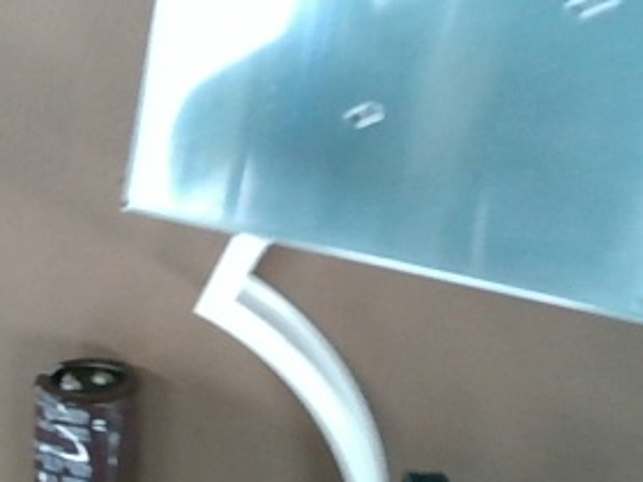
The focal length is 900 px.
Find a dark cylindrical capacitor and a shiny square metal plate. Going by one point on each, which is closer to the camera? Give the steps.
Dark cylindrical capacitor: pixel (81, 473), depth ≈ 24.9 cm
Shiny square metal plate: pixel (462, 47), depth ≈ 20.0 cm
Compare the depths: 20.0 < 24.9
Answer: shiny square metal plate
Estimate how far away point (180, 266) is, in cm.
26.1
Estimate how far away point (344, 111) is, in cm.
20.7
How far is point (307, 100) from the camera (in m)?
0.21
